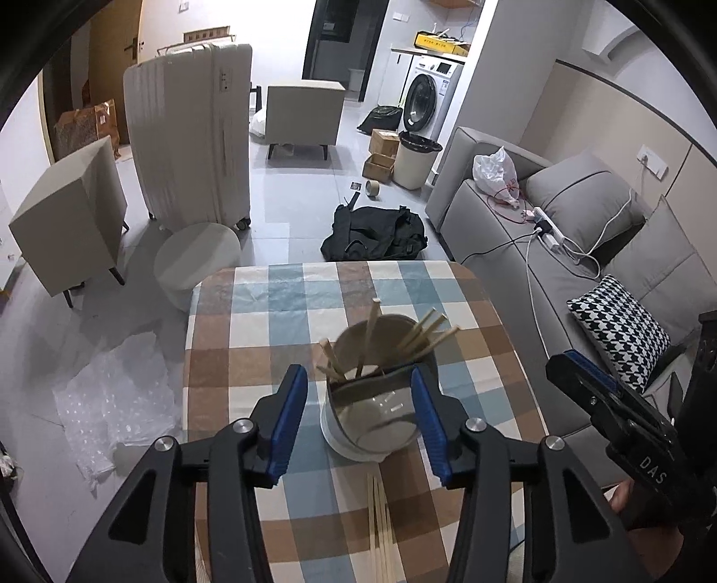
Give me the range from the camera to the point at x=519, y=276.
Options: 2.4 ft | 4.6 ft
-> 2.4 ft
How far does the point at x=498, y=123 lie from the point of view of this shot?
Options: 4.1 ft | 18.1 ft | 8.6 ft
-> 4.1 ft
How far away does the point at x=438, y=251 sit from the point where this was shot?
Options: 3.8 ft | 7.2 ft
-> 3.8 ft
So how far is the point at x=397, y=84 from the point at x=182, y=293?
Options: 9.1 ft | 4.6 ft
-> 9.1 ft
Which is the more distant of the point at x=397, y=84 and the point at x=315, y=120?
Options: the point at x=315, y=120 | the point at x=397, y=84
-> the point at x=397, y=84
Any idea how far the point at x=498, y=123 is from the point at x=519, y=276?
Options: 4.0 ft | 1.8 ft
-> 4.0 ft
